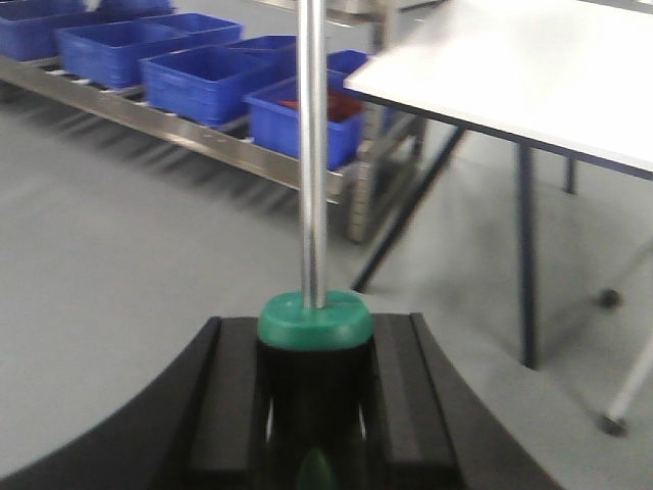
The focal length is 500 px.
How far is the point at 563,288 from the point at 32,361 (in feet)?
5.33

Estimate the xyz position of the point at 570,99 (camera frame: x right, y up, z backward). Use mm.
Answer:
(555, 265, -1095)

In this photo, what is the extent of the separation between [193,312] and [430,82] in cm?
91.0

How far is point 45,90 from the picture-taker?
6.172 feet

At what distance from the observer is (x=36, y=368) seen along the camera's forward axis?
128.9cm

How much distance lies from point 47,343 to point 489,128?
1.23 m

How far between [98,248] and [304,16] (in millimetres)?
1660

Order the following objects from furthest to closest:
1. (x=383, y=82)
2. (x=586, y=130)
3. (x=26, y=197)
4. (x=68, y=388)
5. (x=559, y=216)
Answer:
1. (x=559, y=216)
2. (x=26, y=197)
3. (x=68, y=388)
4. (x=383, y=82)
5. (x=586, y=130)

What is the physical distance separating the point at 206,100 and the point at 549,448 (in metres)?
1.37

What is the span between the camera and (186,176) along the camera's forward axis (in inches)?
78.94

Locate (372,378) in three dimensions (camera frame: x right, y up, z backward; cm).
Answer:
(1.1, -2.9, -9.3)

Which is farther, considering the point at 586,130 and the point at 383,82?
the point at 383,82

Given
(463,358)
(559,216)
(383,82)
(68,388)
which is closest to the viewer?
(383,82)

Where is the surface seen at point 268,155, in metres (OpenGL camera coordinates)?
(-0.139, 0.205, -1.548)

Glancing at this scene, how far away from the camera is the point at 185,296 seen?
59.66 inches

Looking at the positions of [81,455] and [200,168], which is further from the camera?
[200,168]

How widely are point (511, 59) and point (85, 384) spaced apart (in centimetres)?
133.1

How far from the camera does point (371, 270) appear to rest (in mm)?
1519

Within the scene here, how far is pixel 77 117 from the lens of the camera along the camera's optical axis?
7.539 feet

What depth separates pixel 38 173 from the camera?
6.386 feet

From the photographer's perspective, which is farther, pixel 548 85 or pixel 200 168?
pixel 200 168

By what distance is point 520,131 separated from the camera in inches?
39.39

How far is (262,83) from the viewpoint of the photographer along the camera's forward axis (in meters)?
1.78
